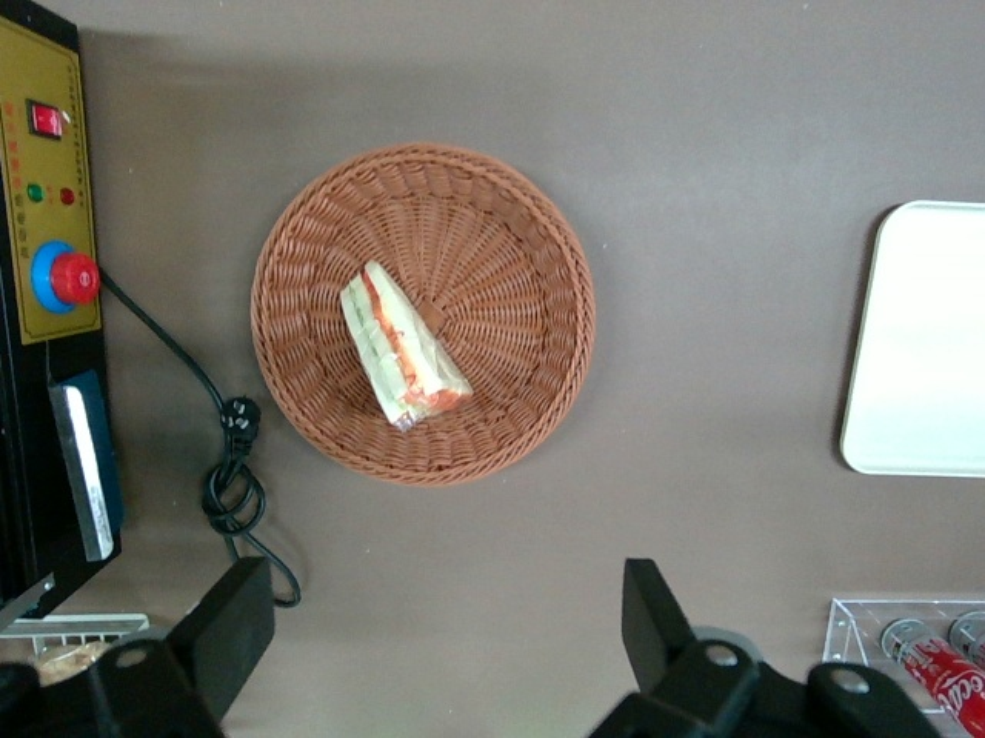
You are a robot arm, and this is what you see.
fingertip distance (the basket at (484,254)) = 0.407 m
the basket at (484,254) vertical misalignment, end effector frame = up 0.098 m
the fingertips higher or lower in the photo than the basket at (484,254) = lower
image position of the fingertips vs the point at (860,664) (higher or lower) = higher
